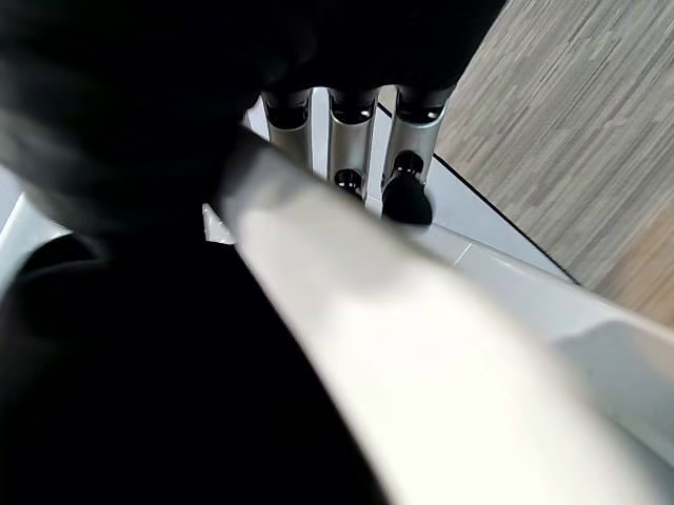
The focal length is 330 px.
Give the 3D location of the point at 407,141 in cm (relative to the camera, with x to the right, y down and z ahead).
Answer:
(3.3, -4.9, 12.8)

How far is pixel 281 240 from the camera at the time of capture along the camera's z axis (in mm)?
62

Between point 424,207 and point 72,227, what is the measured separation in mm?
109

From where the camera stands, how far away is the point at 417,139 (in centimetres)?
12.6

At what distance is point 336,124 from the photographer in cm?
12.8

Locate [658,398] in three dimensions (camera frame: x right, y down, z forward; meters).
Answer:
(0.121, 0.046, 0.117)

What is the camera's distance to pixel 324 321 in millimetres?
56

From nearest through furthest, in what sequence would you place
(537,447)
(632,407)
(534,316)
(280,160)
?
(537,447) → (280,160) → (632,407) → (534,316)

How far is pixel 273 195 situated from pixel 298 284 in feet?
0.059

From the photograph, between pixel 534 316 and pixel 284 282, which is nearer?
pixel 284 282

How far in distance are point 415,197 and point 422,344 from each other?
8.8 centimetres

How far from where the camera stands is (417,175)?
0.133m

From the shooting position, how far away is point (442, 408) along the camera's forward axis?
0.155 ft

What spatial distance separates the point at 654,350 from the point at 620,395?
0.069 ft

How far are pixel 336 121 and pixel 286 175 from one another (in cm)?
7.4

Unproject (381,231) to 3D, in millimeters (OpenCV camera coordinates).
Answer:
(12, -7, 63)

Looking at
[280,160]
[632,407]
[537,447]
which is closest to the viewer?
[537,447]

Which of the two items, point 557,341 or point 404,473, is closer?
point 404,473

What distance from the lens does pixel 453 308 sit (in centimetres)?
5.4

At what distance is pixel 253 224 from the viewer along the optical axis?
2.47 inches

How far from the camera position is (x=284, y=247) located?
61 mm

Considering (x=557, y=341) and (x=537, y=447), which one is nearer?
(x=537, y=447)

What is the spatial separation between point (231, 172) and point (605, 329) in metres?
0.148
